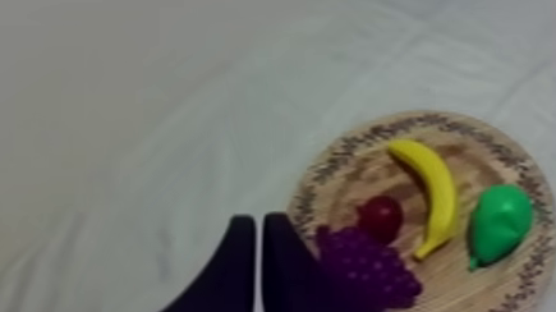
(1) Is pixel column 28, row 4 less than 100 cm out from the lens? Answer yes or no.
Solution: Yes
(2) Give the depth of pixel column 5, row 257 relative to the camera. In centimeters, please.
Solution: Approx. 65.7 cm
(3) Checking: how far is pixel column 208, row 151 from my camera right now (centimeters)?
Solution: Approx. 70.6 cm
(4) Estimate the camera's range to pixel column 458, row 97. In centimeters, please.
Solution: Approx. 65.6 cm
(5) What is the direct line distance between pixel column 5, row 257 and pixel column 458, row 97 (centimeters)?
Solution: Approx. 70.3 cm
(6) Could you estimate how far pixel column 547, row 125 is from the camera (centimeters)?
Solution: Approx. 59.4 cm
